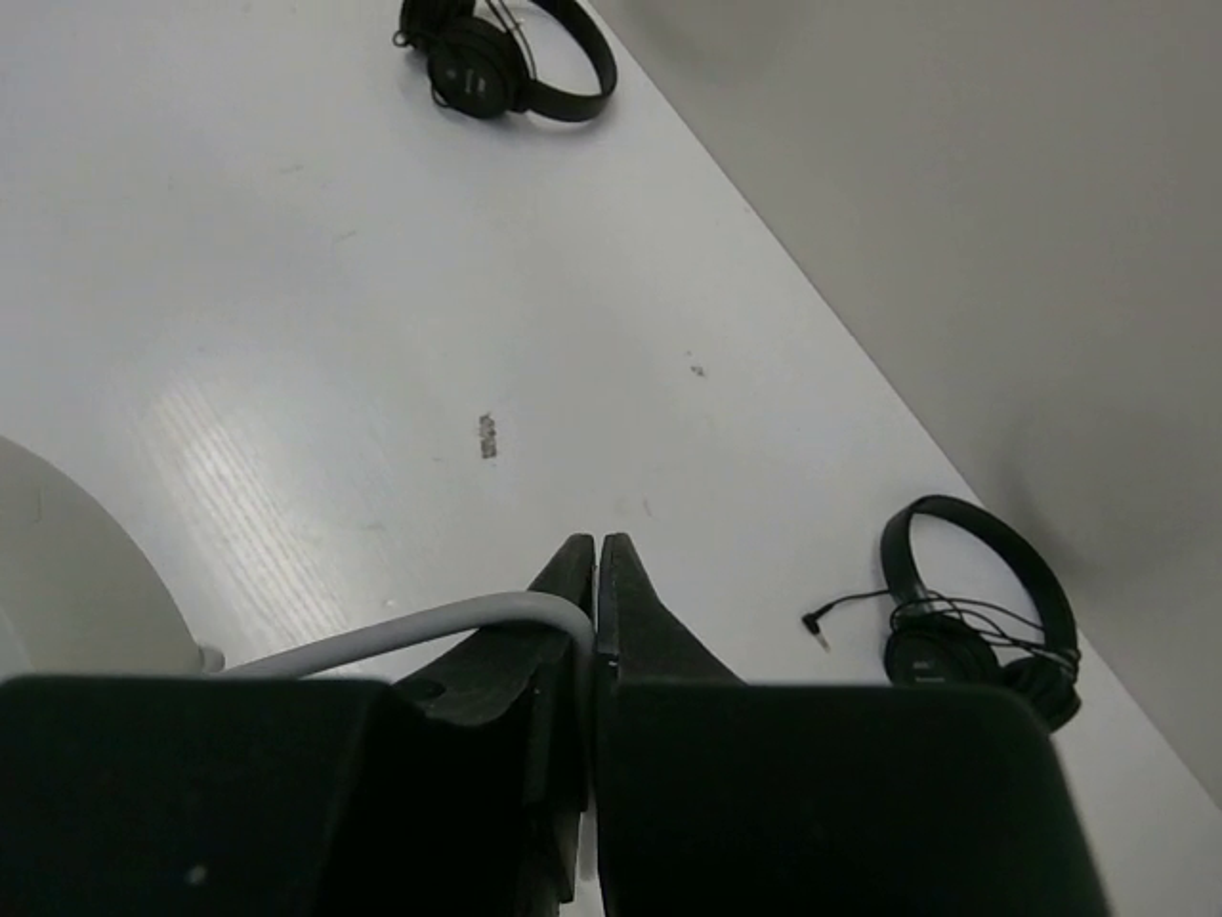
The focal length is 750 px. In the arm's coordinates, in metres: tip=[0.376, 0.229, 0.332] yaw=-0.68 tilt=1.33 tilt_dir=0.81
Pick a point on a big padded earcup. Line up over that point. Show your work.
Big padded earcup: pixel (930, 648)
Where the gripper would land: (452, 719)
Error right in the picture ≈ 0.289 m
Error up in the picture ≈ 0.048 m
Picture right, in the arm's axes = (cos(yaw), sin(yaw)) = (cos(-0.68), sin(-0.68)) = (0.778, -0.629)
Picture up, in the arm's axes = (-sin(yaw), cos(yaw)) = (0.629, 0.778)
Move = error right · picture right + error up · picture up = 0.289 · (0.778, -0.629) + 0.048 · (0.629, 0.778) = (0.255, -0.144) m
New position = tip + move = (0.376, 0.229) + (0.255, -0.144) = (0.631, 0.085) m
Distance to move = √(0.255² + (-0.144)²) = 0.293 m
Lined up to begin with (within 0.02 m)? 0.293 ≥ 0.02, so no
